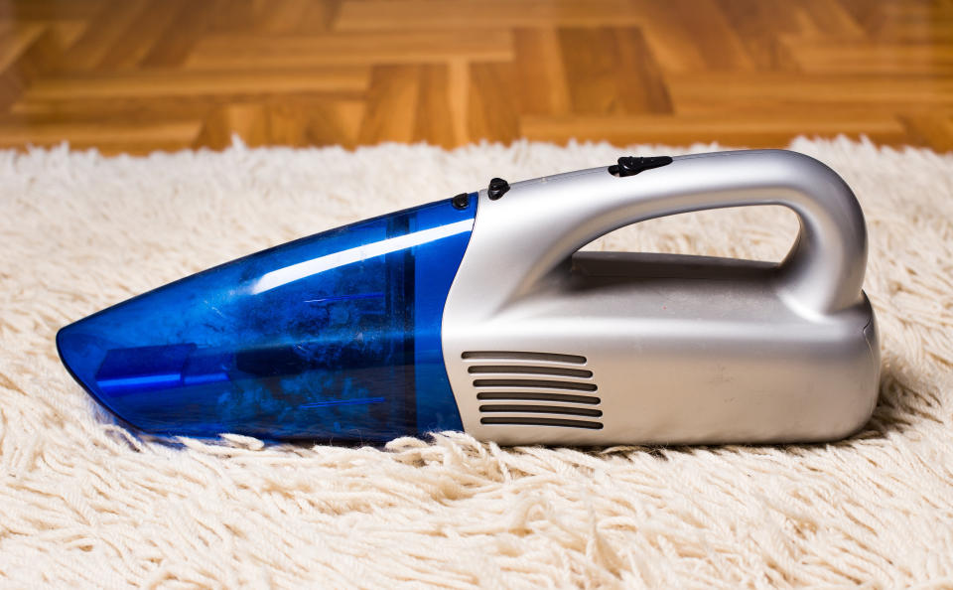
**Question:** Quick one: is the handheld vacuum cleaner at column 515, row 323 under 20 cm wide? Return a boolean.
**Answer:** True

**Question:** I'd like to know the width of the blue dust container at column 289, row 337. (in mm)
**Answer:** About 89 mm

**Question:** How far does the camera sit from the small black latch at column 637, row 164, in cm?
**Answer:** About 65.2 cm

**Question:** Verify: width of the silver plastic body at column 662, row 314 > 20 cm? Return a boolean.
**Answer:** False

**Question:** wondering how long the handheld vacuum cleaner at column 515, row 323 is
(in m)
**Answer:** About 0.370 m

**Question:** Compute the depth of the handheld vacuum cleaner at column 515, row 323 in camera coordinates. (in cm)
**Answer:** About 65.8 cm

